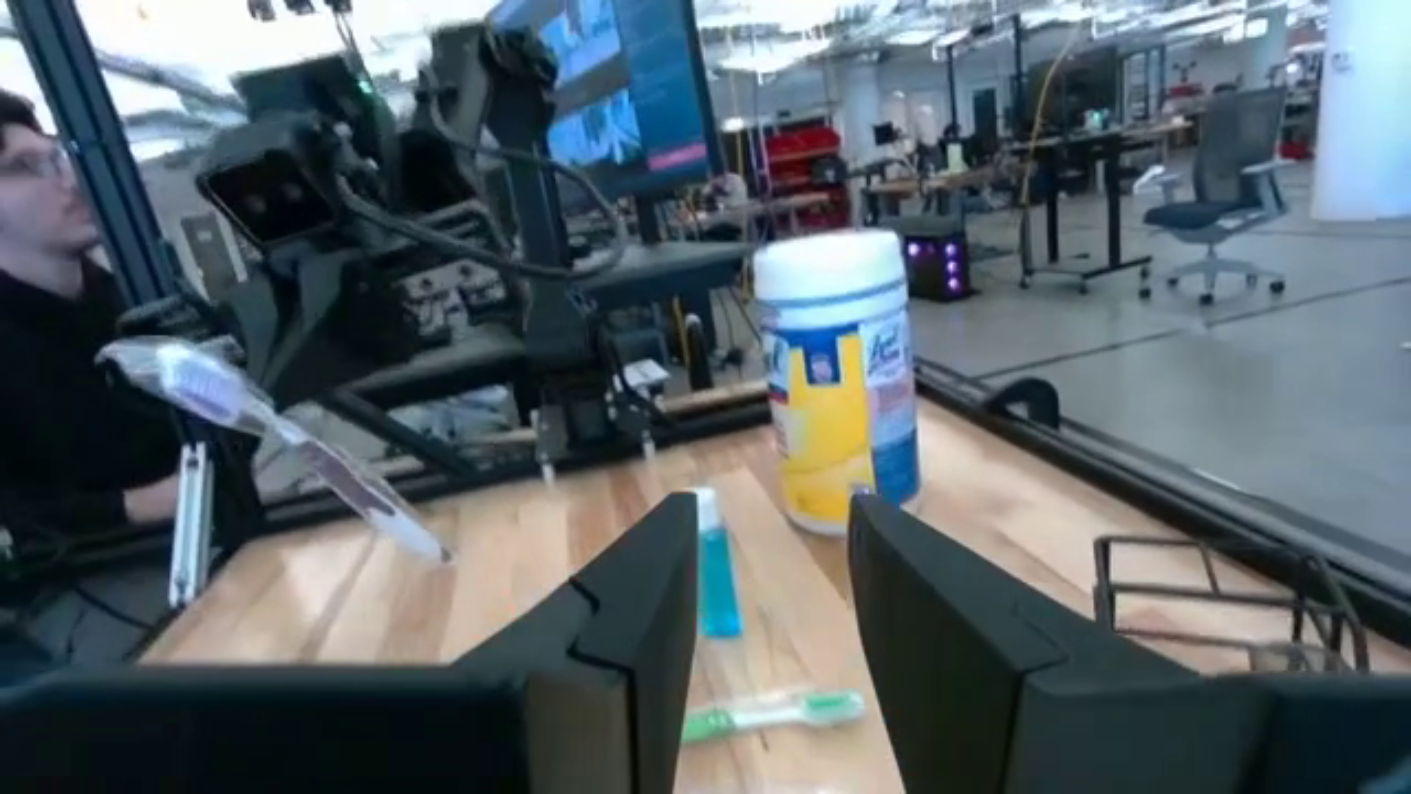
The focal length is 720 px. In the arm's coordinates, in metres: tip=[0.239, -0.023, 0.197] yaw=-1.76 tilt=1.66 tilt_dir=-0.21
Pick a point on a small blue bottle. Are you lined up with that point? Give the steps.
Small blue bottle: at (717, 607)
Where the gripper would land if lowered vertically: below the image
Gap right in the image: about -0.034 m
Gap up in the image: about 0.291 m
Image right, in the arm's axes = (cos(yaw), sin(yaw)) = (cos(-1.76), sin(-1.76)) = (-0.188, -0.982)
Image up, in the arm's axes = (-sin(yaw), cos(yaw)) = (0.982, -0.188)
Move = gap right * image right + gap up * image up = -0.034 * (-0.188, -0.982) + 0.291 * (0.982, -0.188) = (0.292, -0.021) m
Goal = tip + move = (0.239, -0.023) + (0.292, -0.021) = (0.531, -0.044) m
Length of the move = sqrt(0.292^2 + (-0.021)^2) = 0.293 m
Lined up (within 0.02 m)? 0.293 >= 0.02, so no
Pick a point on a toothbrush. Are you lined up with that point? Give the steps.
Toothbrush: at (821, 709)
Where the gripper would land if lowered vertically: below the image
Gap right in the image: about 0.015 m
Gap up in the image: about 0.213 m
Image right, in the arm's axes = (cos(yaw), sin(yaw)) = (cos(-1.76), sin(-1.76)) = (-0.188, -0.982)
Image up, in the arm's axes = (-sin(yaw), cos(yaw)) = (0.982, -0.188)
Move = gap right * image right + gap up * image up = 0.015 * (-0.188, -0.982) + 0.213 * (0.982, -0.188) = (0.206, -0.055) m
Goal = tip + move = (0.239, -0.023) + (0.206, -0.055) = (0.445, -0.078) m
Length of the move = sqrt(0.206^2 + (-0.055)^2) = 0.213 m
Lined up (within 0.02 m)? 0.213 >= 0.02, so no
